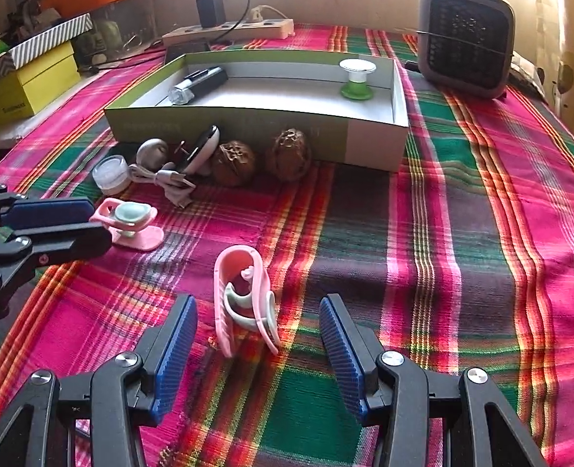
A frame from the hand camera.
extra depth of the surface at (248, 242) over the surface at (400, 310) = 29 millimeters.
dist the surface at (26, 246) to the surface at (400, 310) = 167 millimeters.
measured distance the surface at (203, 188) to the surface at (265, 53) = 191 millimeters.
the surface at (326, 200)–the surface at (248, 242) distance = 53 millimeters.
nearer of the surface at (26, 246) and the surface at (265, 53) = The surface at (26, 246).
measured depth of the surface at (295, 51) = 271 millimeters.
